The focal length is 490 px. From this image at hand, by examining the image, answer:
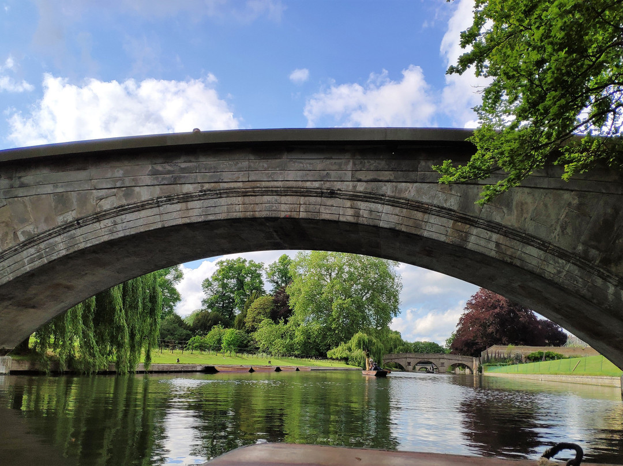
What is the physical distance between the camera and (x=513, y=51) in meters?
4.84

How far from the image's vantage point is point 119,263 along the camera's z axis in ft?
28.7

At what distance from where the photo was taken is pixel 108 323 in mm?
14477

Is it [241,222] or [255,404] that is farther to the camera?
[255,404]

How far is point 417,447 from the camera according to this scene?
530cm

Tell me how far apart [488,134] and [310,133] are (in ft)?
8.60

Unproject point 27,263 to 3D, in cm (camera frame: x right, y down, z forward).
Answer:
(-445, 48, 776)

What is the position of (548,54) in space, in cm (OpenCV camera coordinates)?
(214, -161, 446)

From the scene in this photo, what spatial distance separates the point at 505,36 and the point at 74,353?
572 inches

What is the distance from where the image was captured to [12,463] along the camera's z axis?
436 cm

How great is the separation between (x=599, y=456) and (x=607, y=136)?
342 cm

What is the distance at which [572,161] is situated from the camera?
6160 millimetres

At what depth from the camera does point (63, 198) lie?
310 inches

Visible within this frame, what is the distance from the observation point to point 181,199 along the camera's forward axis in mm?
7480

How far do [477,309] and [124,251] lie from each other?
163 ft

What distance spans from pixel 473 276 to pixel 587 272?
189cm

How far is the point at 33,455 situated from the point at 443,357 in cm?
5982

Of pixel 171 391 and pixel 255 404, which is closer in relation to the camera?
pixel 255 404

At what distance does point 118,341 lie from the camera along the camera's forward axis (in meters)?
14.8

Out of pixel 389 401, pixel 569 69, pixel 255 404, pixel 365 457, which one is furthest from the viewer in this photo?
pixel 389 401

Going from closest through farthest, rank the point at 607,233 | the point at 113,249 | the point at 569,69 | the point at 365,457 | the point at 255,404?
the point at 365,457 → the point at 569,69 → the point at 607,233 → the point at 113,249 → the point at 255,404

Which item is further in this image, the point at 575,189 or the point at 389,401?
the point at 389,401

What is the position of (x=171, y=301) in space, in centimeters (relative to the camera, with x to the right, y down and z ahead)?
(-1457, 718, 5147)
